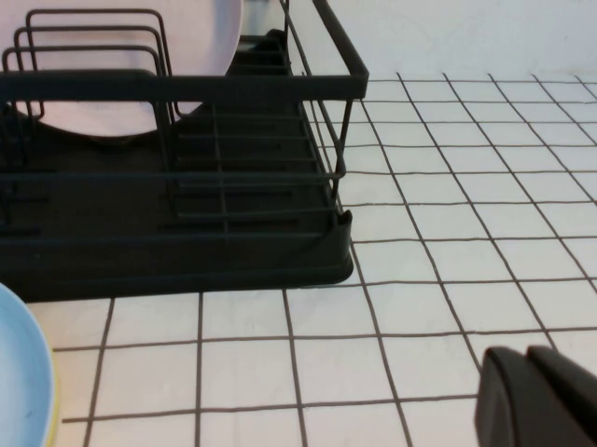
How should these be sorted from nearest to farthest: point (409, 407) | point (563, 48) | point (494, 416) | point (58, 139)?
point (494, 416), point (409, 407), point (58, 139), point (563, 48)

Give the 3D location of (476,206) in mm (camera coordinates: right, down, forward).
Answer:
(114, -15, 349)

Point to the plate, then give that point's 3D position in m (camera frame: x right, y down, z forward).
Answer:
(211, 37), at (-0.051, -0.125, 0.366)

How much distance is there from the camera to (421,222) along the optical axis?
33.4cm

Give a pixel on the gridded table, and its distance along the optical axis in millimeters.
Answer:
(438, 234), 327 millimeters

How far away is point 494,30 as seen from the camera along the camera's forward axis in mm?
465

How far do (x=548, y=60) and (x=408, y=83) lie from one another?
0.13 m

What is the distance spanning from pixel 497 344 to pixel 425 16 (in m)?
0.29

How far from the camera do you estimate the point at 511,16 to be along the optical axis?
0.46m

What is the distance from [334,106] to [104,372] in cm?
26.5

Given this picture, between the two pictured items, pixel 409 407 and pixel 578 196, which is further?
pixel 578 196

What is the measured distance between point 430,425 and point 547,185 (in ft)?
0.68

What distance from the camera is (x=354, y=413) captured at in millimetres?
236

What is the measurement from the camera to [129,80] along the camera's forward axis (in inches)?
8.63

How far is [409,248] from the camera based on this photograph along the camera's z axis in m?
0.32

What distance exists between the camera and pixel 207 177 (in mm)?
268

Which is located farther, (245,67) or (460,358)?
(245,67)

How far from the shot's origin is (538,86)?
479mm

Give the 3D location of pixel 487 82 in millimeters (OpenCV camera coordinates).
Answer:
(165, -125, 477)
